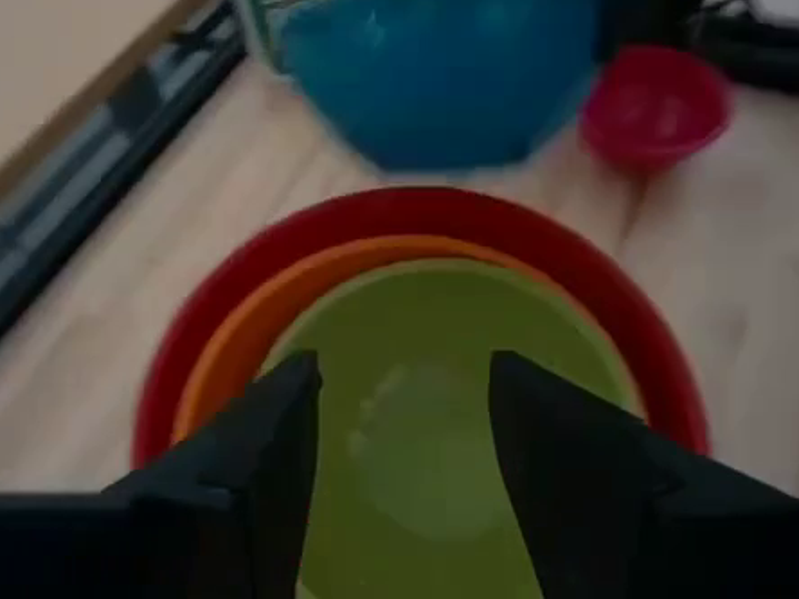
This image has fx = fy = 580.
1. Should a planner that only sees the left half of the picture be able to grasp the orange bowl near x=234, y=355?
Yes.
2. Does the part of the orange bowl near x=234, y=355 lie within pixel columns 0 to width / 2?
Yes.
